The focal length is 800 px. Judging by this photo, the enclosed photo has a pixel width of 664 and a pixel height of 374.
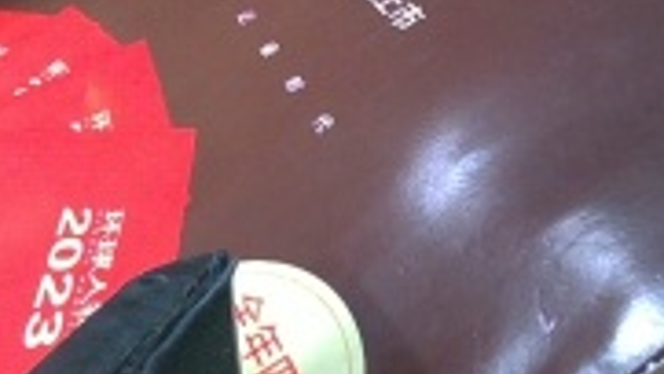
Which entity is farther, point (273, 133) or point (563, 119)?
point (273, 133)

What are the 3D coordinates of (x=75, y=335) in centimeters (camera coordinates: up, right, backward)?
(-1.4, -2.3, -7.6)

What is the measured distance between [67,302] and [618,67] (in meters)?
0.089

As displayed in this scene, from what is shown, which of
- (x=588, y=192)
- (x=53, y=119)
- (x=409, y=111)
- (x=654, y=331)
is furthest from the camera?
(x=53, y=119)

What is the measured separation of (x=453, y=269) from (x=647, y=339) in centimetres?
3.4

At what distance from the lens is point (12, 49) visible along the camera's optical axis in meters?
0.186

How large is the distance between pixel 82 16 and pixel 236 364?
11.9cm

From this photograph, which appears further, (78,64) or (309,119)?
(78,64)

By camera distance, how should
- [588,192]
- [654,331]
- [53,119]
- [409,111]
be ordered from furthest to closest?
[53,119], [409,111], [588,192], [654,331]

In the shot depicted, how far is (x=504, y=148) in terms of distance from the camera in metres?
0.115

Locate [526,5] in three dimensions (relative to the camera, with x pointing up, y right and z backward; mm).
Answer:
(30, 33, -132)

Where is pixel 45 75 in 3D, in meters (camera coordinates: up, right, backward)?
(0.022, -0.057, -0.175)

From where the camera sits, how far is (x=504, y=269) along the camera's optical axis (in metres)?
0.104

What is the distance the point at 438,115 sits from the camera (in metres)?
0.125

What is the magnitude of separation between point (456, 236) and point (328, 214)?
0.021 m

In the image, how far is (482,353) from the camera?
98 mm

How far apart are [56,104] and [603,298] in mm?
116

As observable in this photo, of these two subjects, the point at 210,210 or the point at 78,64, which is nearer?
the point at 210,210

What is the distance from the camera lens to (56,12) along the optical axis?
0.624ft

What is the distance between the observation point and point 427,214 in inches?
4.48

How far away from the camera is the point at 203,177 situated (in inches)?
5.44

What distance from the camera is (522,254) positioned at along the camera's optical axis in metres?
0.104

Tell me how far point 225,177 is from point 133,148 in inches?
0.90
